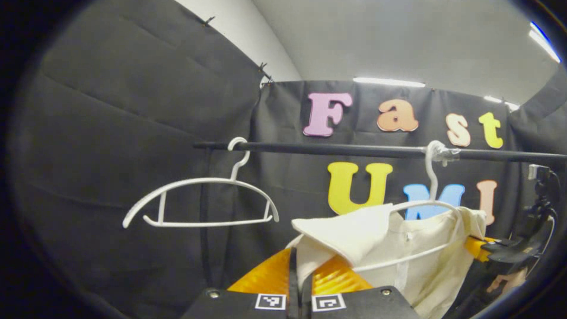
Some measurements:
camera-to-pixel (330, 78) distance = 112 in
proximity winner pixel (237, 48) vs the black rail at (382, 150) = the black rail at (382, 150)
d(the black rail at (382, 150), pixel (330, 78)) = 121 in
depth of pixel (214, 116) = 39 in
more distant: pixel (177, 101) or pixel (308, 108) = pixel (308, 108)
